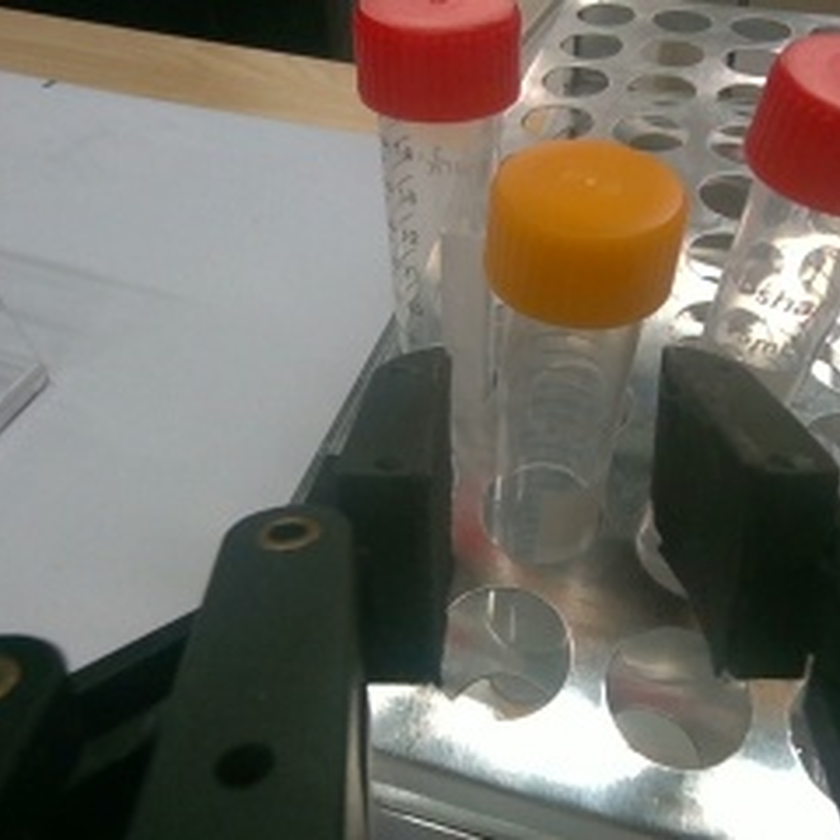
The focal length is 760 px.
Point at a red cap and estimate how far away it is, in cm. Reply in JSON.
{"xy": [435, 43], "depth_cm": 8.8}
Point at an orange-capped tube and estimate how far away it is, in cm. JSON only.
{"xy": [586, 232], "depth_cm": 7.4}
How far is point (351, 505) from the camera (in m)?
0.07
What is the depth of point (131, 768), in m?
0.06
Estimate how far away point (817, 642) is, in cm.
7.4
